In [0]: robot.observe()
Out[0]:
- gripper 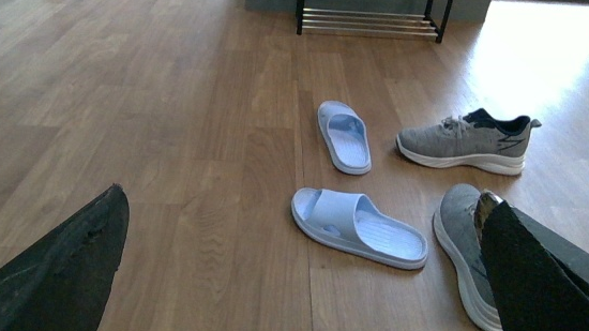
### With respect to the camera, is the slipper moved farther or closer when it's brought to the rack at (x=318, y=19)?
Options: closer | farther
farther

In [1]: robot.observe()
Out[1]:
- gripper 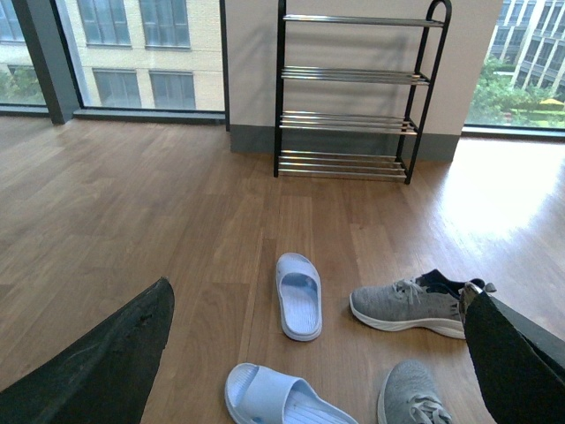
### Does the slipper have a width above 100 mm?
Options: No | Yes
No

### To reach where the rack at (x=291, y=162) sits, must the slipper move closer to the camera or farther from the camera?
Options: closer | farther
farther

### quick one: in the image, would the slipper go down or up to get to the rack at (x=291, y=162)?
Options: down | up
up

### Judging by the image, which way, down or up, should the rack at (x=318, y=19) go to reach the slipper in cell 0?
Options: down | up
down

